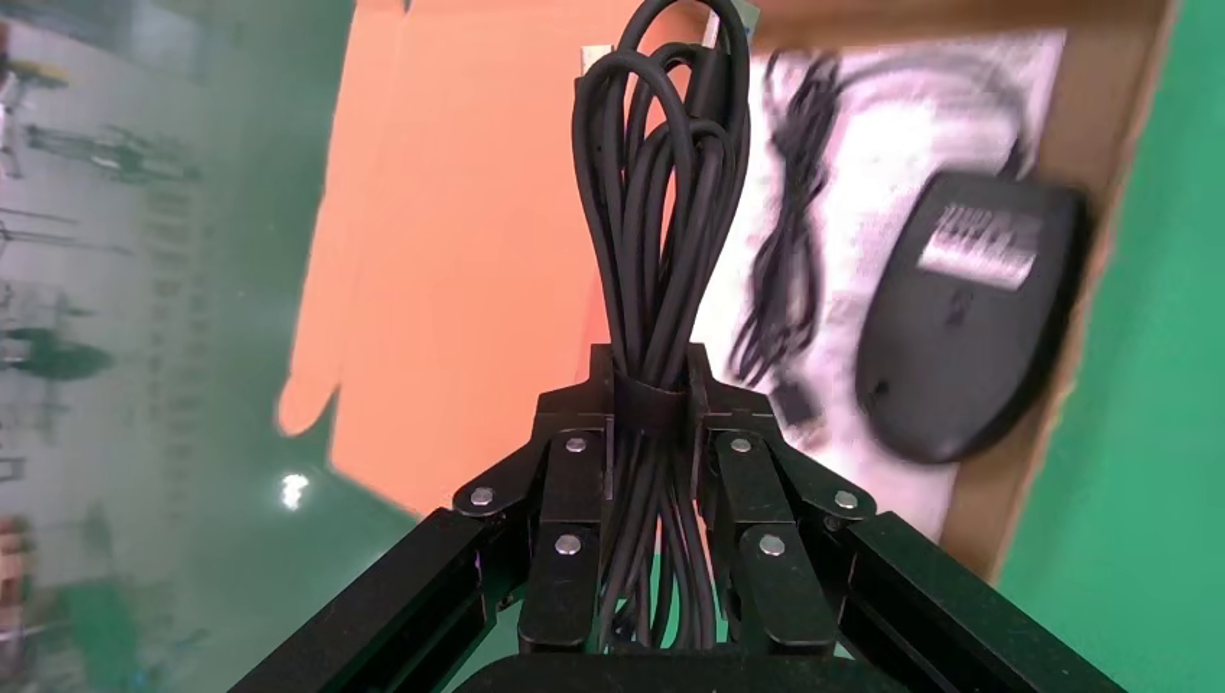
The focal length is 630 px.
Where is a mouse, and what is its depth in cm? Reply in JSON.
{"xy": [970, 319], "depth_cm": 21.4}
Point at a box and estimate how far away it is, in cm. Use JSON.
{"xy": [1113, 173], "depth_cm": 19.7}
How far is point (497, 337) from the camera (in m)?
0.324
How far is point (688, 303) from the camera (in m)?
0.145
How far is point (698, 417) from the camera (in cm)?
13.4
